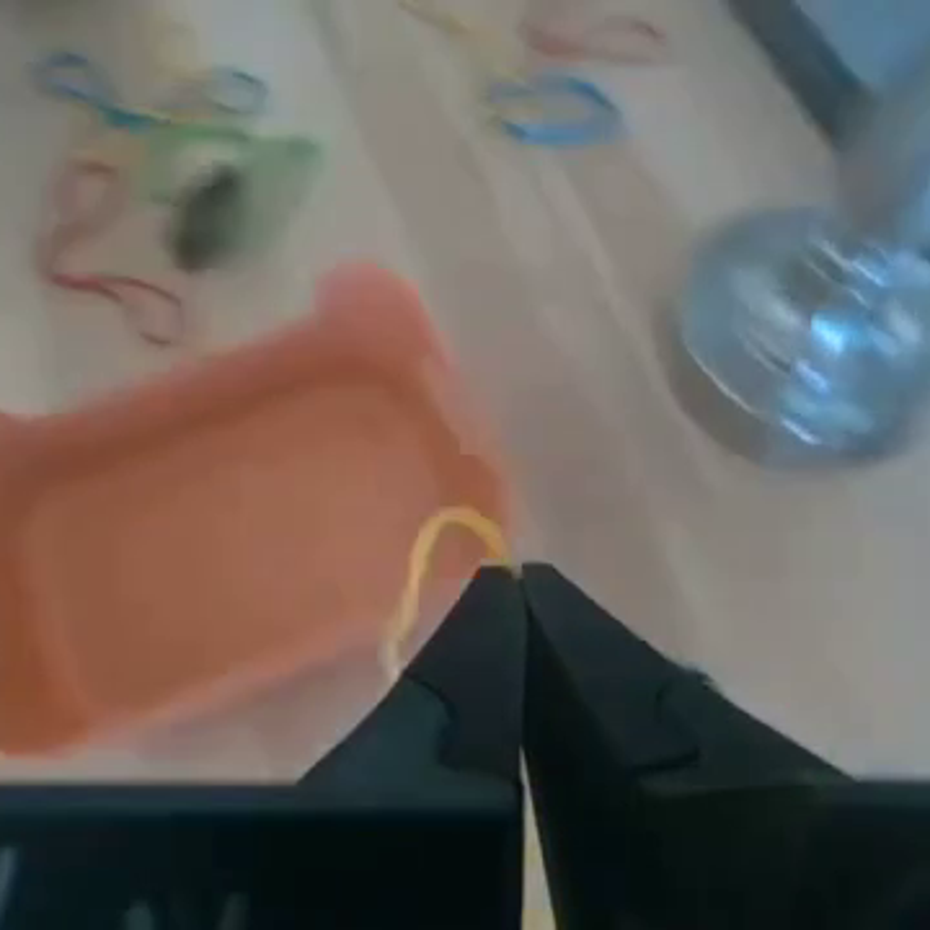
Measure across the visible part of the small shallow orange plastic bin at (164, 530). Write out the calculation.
True size ≈ 13.9 cm
Opposite edges: (152, 383), (258, 689)
Size in pixels = √((258 − 152)² + (689 − 383)²) = 324 px
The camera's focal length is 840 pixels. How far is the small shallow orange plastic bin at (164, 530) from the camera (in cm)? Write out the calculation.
Distance from the camera = focal length × true size / size in pixels = 840 × 13.9 / 324 = 36.0 cm
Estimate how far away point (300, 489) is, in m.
0.39
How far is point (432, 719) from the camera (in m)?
0.06
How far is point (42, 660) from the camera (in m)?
0.34
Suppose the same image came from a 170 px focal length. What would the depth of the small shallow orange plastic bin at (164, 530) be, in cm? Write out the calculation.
Distance from the camera = focal length × true size / size in pixels = 170 × 13.9 / 324 = 7.3 cm
